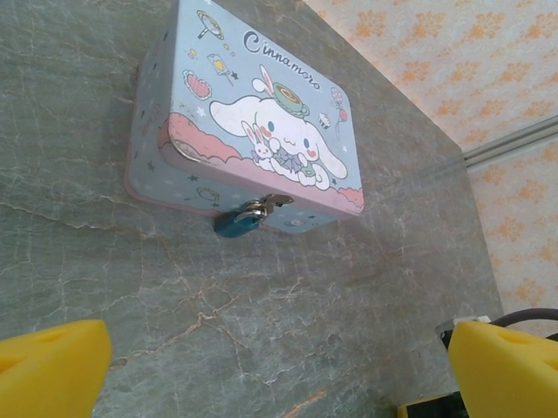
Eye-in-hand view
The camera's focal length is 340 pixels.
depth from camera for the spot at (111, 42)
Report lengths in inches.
about 10.2 in
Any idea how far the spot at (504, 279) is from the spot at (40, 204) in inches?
about 33.7 in
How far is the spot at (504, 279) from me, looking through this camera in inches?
about 29.3 in
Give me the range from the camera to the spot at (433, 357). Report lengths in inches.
about 16.9 in
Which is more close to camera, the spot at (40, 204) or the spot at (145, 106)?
the spot at (40, 204)
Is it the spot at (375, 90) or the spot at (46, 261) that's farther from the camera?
the spot at (375, 90)
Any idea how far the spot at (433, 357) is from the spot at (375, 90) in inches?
about 16.3 in
